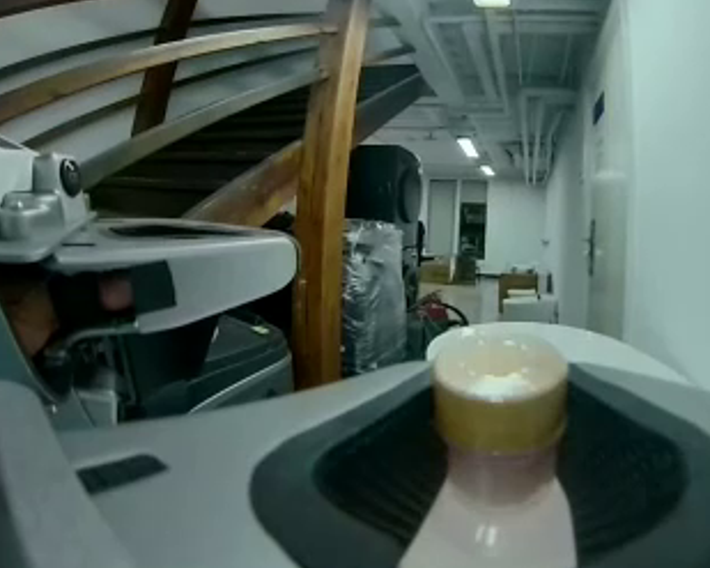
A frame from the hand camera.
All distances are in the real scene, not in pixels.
how far apart the point at (361, 256) and the point at (253, 65) -> 1.78 meters
From the camera, how far is the point at (536, 67)? -> 1.89 meters
what depth is the point at (548, 65) at -> 1.82 meters
Checking: how far is the point at (253, 65) from my camera right now? -> 2.41 meters
How far off is the point at (332, 279) from whoever took this picture? -> 1.44 meters
